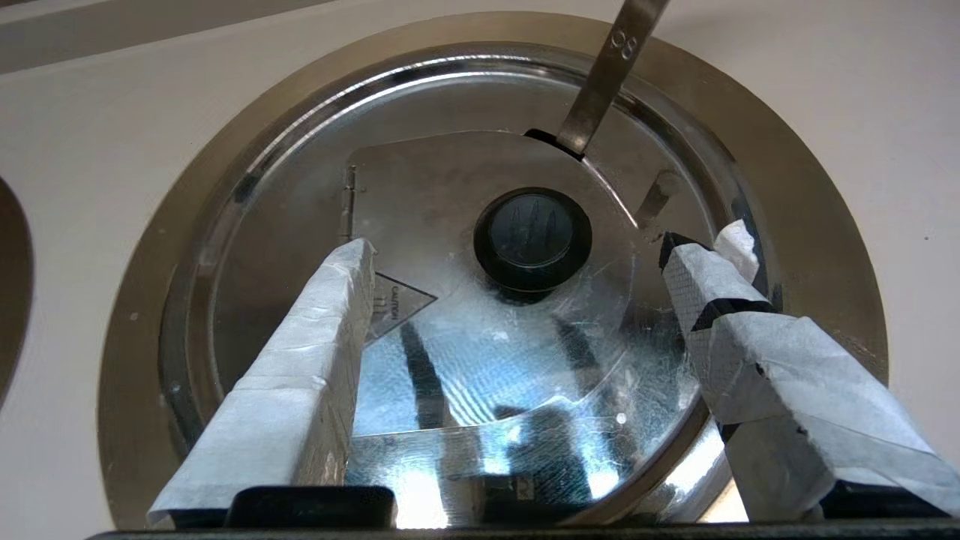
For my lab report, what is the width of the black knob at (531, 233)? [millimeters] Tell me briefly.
The real width of the black knob at (531, 233) is roughly 44 mm.

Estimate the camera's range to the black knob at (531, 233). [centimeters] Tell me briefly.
In this image, the depth of the black knob at (531, 233) is roughly 18.0 cm.

